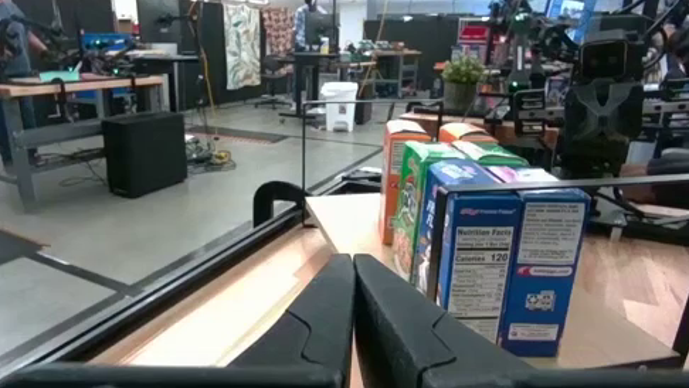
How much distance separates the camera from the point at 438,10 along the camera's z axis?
5.055 m

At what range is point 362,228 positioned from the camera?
554 millimetres

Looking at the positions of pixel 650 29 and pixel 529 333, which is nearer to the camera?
pixel 529 333

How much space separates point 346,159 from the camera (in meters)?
4.576

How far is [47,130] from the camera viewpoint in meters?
3.111

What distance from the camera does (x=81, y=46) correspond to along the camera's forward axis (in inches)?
137.79

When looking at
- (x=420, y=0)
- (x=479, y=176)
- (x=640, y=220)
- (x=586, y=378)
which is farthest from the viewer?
(x=420, y=0)

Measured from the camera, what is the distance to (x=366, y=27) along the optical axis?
5.234 meters

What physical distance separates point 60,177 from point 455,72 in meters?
3.502

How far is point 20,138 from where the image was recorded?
2931 millimetres

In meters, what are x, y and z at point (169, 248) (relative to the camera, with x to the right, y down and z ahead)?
(-1.023, 0.318, 2.613)

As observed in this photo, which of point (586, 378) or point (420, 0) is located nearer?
point (586, 378)

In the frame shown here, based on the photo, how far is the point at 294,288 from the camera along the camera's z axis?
504 millimetres

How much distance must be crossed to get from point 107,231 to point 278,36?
3453mm

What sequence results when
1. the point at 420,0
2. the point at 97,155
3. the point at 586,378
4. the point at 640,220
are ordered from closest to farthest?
the point at 586,378 < the point at 640,220 < the point at 97,155 < the point at 420,0

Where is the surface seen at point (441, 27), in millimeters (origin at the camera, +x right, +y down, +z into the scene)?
(1048, -1815, 5073)

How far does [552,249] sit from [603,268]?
1.120ft

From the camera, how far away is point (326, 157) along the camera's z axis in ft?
15.189

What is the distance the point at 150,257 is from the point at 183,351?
7.613ft

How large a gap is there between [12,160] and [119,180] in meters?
0.748

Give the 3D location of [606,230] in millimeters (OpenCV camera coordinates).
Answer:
(380, 53, 691)

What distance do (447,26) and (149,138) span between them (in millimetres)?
3352

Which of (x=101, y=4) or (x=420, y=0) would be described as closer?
(x=101, y=4)
